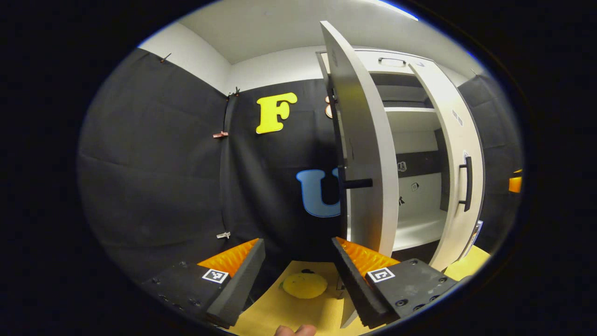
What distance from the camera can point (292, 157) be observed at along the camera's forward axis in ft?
2.848

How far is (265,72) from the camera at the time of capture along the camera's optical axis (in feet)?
3.606

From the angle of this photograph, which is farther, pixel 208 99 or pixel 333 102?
pixel 208 99

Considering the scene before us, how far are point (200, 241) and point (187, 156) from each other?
1.679 ft

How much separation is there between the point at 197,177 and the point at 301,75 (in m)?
1.126

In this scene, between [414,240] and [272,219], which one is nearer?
[414,240]

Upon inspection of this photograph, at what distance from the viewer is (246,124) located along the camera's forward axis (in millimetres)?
916

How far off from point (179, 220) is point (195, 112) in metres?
0.664

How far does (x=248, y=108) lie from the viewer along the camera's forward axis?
3.077ft

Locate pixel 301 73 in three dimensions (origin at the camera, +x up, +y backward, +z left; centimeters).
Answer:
(89.2, -99.1, -2.8)

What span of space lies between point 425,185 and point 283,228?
0.833 meters

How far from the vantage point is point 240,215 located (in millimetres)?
848

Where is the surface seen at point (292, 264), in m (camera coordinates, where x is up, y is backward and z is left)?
(-0.705, -0.797, 0.033)

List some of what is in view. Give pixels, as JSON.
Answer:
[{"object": "yellow coaster", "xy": [304, 285]}]

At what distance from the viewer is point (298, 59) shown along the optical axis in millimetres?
1028

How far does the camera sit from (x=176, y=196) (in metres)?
0.517

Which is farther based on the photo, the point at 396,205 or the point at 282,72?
the point at 282,72

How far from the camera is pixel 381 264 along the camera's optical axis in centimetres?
7.4
